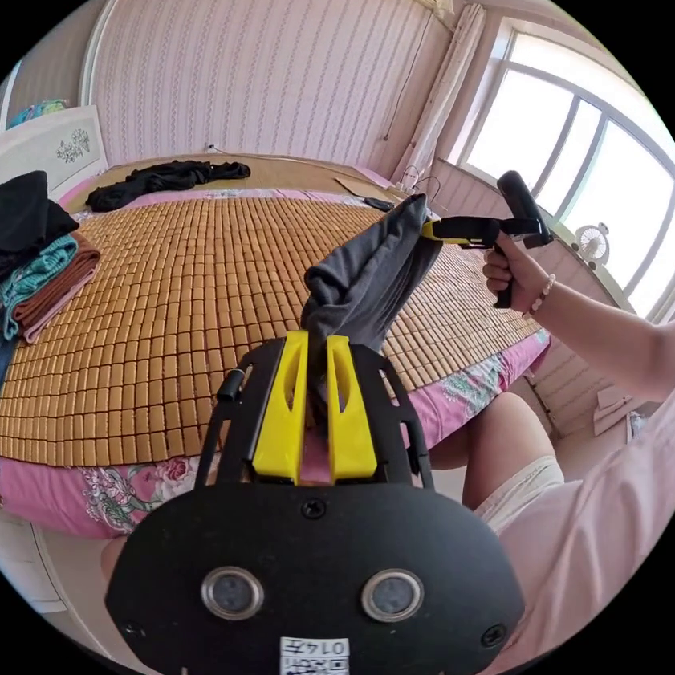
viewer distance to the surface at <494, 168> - 152.1 cm
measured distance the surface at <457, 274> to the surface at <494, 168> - 182.9 cm
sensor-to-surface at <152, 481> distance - 21.7 cm
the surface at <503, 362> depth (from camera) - 62.2 cm
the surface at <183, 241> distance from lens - 52.9 cm
